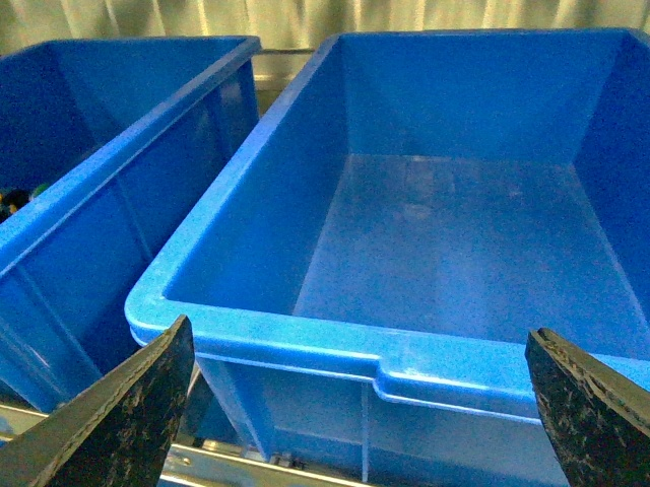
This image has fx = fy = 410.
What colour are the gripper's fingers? The gripper's fingers are dark grey or black.
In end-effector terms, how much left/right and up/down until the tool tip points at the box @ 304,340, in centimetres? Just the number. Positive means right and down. (-1.5, 3.8)
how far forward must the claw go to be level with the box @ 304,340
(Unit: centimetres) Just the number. 4.0
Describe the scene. Two open blue plastic bins sit side by side, seen from a gripper whose two dark, textured fingers show at the lower edges. The bin in front looks empty, while the one on the left has some dark items in it. Metal rails or framing can be seen beneath and behind the bins.
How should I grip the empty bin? Open the gripper, place one jaw inside and one outside the bin's rim, then close firmly on the wall.
